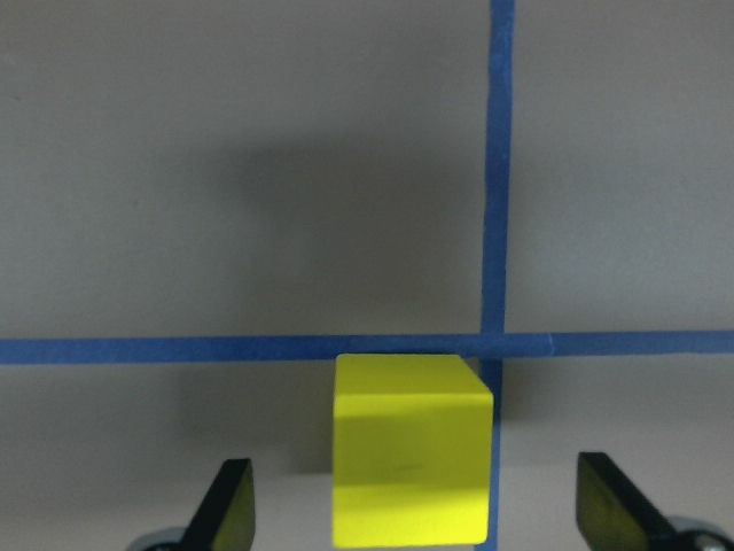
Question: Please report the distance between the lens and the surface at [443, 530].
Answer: 16.3 cm

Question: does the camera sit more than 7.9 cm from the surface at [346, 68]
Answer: yes

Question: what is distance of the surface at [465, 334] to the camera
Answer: 20.7 cm

